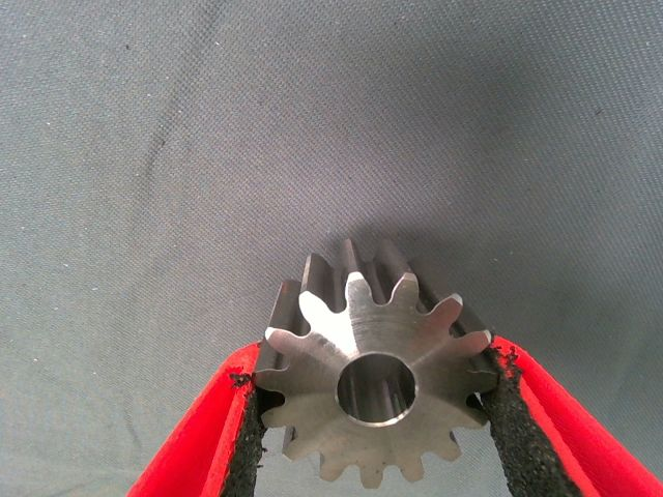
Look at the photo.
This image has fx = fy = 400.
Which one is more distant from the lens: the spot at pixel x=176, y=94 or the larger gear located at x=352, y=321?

The spot at pixel x=176, y=94 is farther.

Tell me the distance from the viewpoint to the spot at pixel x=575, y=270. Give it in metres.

I'd say 0.131 m.

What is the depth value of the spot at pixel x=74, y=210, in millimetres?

The depth is 122 mm.

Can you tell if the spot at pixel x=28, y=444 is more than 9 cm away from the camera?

yes

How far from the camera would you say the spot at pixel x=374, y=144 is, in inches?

Roughly 4.4 in.

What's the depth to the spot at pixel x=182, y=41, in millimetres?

Close to 100 mm.

